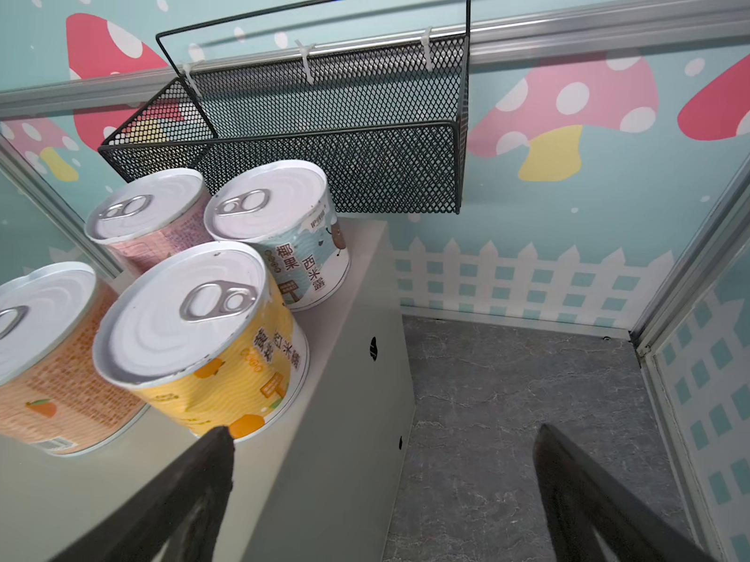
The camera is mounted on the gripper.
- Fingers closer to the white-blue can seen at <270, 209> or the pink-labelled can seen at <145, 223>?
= white-blue can
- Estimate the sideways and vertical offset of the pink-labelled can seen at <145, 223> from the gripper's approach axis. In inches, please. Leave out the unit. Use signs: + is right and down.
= (-5.7, -0.9)
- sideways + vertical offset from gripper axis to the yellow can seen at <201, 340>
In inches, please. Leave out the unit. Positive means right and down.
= (-2.8, -0.2)
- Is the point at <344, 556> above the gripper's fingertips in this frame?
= no
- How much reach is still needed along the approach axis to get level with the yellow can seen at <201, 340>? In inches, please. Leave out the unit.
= 1.6
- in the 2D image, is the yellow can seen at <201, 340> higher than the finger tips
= yes
